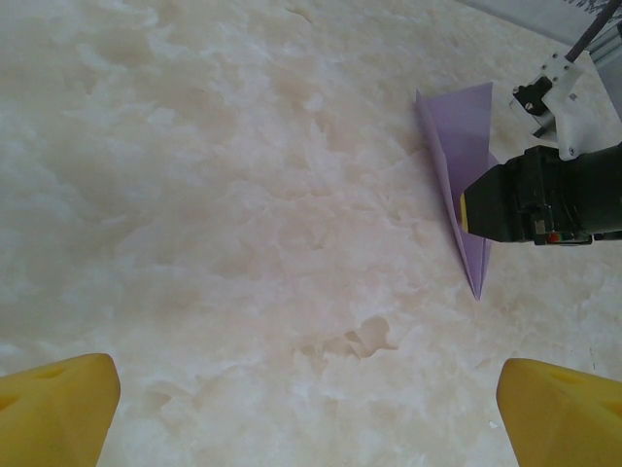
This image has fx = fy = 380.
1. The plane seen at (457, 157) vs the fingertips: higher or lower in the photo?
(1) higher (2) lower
1
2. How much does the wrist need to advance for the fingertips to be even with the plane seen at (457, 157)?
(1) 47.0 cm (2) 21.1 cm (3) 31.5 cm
3
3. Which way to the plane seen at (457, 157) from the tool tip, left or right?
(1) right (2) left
1
